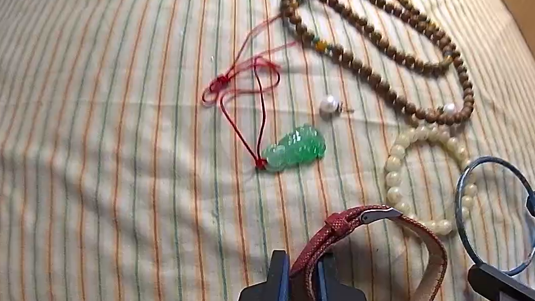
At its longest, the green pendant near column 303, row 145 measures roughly 1 inch.
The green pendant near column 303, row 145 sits 6 inches from the camera.
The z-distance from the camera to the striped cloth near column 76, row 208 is 5 inches.
